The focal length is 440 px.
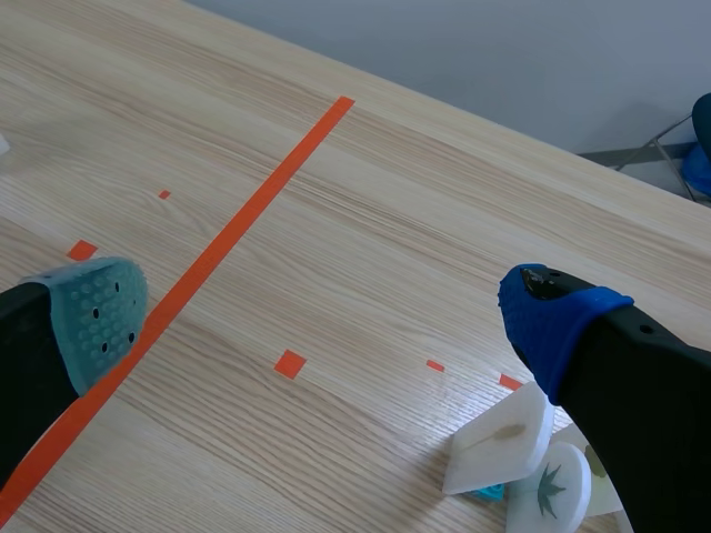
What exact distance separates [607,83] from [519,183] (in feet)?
3.377

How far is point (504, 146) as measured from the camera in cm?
52.5

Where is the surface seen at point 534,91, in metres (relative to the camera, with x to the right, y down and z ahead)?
(0.496, -0.498, 1.238)

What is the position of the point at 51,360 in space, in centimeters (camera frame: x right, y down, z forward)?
(-6.0, 1.9, 8.3)

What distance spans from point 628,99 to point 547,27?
0.445 metres

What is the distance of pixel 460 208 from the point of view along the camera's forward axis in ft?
1.523

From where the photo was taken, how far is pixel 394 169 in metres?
0.483

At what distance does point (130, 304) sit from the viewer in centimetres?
10.4

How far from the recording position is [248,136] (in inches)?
19.08

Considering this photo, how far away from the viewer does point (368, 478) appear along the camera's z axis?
0.315 metres

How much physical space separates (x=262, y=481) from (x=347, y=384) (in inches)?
3.66

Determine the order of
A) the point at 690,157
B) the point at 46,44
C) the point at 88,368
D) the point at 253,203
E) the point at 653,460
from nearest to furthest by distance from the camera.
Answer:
the point at 653,460 → the point at 88,368 → the point at 253,203 → the point at 46,44 → the point at 690,157

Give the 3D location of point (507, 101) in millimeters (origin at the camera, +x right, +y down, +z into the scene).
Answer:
(420, -474, 1253)

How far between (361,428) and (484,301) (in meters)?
0.164

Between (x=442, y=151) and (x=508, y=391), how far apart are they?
11.04 inches

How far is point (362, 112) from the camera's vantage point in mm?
528

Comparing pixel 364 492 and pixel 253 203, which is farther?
pixel 253 203

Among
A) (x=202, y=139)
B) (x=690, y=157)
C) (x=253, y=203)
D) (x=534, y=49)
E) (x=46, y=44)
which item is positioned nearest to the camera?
(x=253, y=203)

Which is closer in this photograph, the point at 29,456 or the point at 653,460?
the point at 653,460

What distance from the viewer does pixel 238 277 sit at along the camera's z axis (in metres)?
0.390

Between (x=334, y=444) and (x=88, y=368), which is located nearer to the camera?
(x=88, y=368)

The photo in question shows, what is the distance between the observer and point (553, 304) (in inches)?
3.70

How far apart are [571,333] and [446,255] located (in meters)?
0.343
